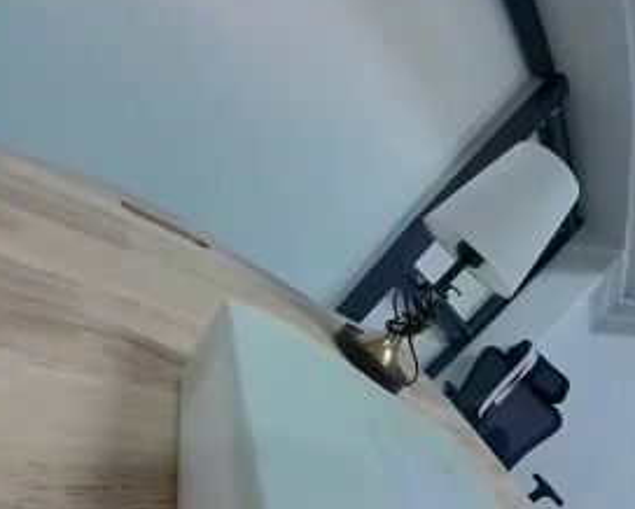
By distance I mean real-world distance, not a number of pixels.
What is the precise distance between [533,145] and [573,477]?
246.2cm

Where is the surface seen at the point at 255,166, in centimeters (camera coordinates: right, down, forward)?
(-14.6, -21.4, 88.3)

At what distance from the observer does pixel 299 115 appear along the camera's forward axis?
0.88 meters

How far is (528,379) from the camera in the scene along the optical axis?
1.45 metres

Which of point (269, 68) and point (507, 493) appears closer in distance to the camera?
point (507, 493)

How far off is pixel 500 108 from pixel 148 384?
4.432 feet

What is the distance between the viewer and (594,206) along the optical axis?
148.0cm

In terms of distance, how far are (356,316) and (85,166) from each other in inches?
35.03

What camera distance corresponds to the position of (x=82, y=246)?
0.25m

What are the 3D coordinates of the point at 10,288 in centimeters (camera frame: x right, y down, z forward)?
(-16.1, 0.6, 15.5)

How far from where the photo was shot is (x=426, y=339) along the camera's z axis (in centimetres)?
168.3

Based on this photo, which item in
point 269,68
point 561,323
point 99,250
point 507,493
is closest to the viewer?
point 99,250

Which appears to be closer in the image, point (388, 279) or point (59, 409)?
point (59, 409)

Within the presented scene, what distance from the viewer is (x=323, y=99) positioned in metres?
0.88

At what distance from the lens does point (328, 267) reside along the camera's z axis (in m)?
1.16

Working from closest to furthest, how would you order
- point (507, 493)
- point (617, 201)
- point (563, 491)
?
point (507, 493) < point (617, 201) < point (563, 491)

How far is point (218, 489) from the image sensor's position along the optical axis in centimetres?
8.0

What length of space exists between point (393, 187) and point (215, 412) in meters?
1.09

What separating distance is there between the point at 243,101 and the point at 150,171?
25.0 centimetres

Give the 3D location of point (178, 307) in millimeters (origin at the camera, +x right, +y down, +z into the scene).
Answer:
(-109, 37, 267)

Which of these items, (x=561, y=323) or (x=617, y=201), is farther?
(x=561, y=323)

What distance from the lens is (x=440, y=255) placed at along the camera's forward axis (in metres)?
1.37

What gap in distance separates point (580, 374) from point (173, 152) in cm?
266.9
